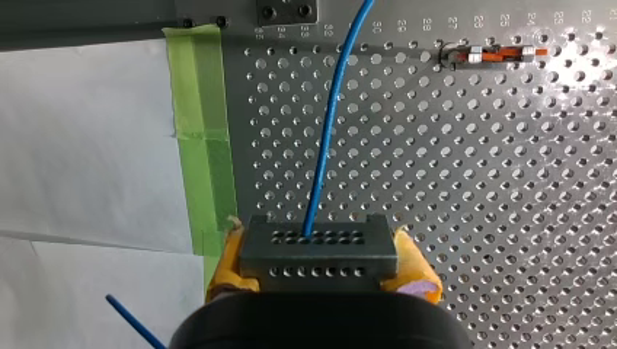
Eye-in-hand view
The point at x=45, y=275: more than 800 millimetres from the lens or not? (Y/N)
N.
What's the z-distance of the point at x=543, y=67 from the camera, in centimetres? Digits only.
35.3
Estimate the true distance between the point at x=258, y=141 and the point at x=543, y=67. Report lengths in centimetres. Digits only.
24.6
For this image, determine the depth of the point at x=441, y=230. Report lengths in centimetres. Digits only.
40.2
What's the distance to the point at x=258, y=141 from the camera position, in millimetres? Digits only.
402
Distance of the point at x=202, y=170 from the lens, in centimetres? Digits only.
41.8
